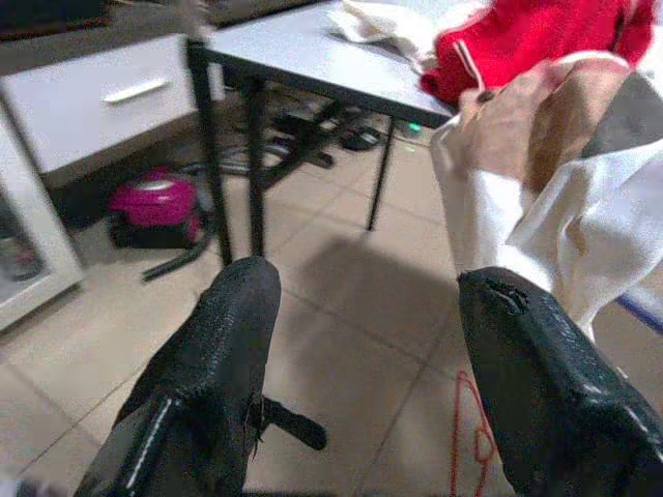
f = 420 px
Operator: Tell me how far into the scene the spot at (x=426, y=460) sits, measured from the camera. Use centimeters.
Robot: Approximately 83.8 cm
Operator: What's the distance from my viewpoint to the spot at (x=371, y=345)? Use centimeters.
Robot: Approximately 102.6 cm
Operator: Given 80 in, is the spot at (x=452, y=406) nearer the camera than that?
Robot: Yep
